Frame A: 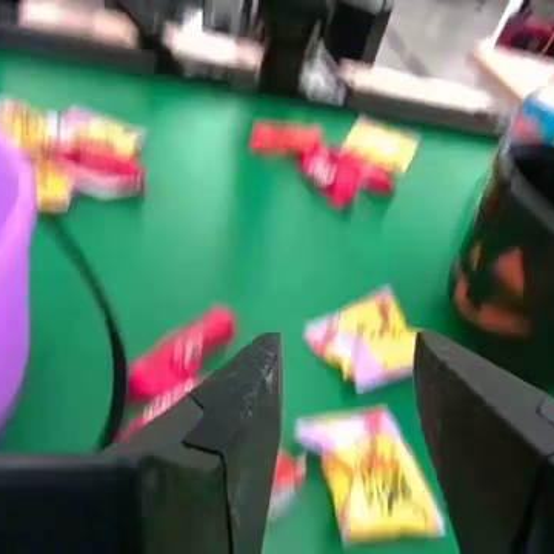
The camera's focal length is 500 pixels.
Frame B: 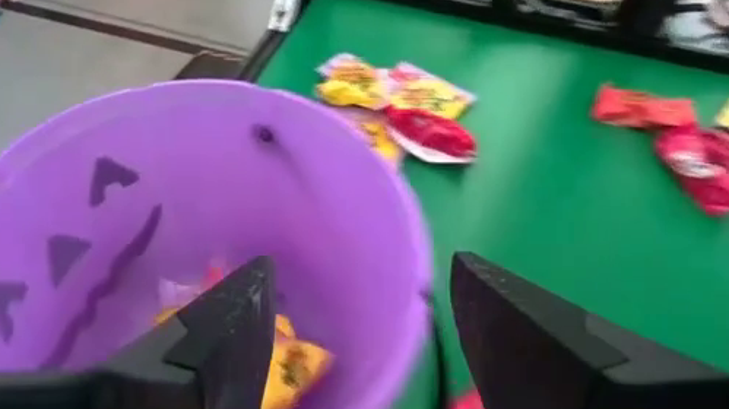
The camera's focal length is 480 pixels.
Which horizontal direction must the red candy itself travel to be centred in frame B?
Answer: Left
